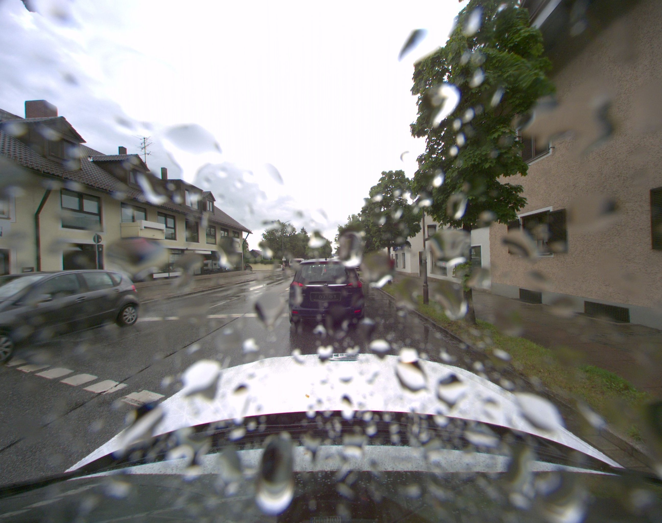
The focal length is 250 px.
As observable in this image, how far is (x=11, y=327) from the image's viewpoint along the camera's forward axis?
4.31 metres

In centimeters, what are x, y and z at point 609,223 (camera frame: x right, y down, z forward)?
(608, -80, 549)

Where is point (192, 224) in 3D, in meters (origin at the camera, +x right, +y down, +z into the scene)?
(-15.07, -3.69, 26.03)

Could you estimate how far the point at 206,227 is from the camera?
28.1 m

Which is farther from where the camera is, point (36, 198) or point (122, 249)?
point (122, 249)

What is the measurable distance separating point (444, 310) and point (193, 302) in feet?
32.0

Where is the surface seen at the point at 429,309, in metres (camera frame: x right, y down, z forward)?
(2.60, 1.37, 6.90)

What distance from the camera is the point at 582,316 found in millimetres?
5767

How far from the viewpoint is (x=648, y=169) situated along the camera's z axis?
15.6ft

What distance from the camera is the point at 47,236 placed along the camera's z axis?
1260 cm

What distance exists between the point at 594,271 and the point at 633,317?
1179 millimetres

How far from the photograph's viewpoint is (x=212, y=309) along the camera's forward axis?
8.69 metres

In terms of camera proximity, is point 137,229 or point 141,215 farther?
point 141,215

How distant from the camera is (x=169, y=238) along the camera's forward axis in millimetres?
21658

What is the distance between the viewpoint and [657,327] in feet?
15.3

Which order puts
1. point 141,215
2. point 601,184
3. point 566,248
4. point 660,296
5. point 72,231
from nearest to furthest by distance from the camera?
1. point 660,296
2. point 601,184
3. point 566,248
4. point 72,231
5. point 141,215

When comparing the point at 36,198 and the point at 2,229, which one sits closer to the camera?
the point at 2,229

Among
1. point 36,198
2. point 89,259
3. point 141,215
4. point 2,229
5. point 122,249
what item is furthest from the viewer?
point 141,215

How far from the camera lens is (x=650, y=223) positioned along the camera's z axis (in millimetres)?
4699

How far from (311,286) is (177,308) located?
612cm

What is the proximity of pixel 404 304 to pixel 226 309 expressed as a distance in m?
6.02

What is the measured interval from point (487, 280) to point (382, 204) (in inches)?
232

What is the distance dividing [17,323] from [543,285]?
12.4 meters
